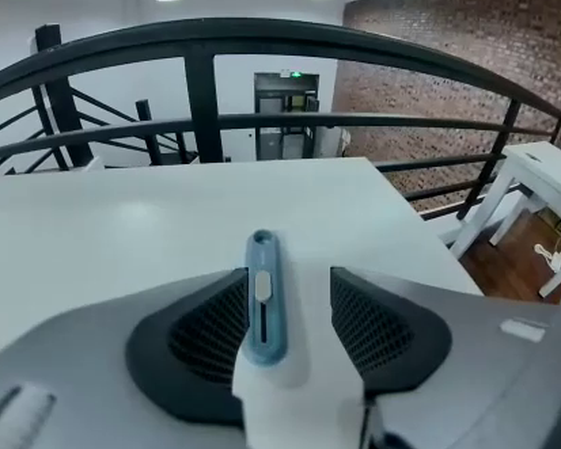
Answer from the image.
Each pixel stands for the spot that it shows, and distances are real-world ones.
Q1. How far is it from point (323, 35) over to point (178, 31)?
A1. Approx. 12.1 inches

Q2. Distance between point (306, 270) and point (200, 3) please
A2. Approx. 259.0 inches

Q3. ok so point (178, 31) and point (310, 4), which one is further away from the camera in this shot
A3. Point (310, 4)

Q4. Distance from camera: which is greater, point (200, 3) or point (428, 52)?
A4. Point (200, 3)

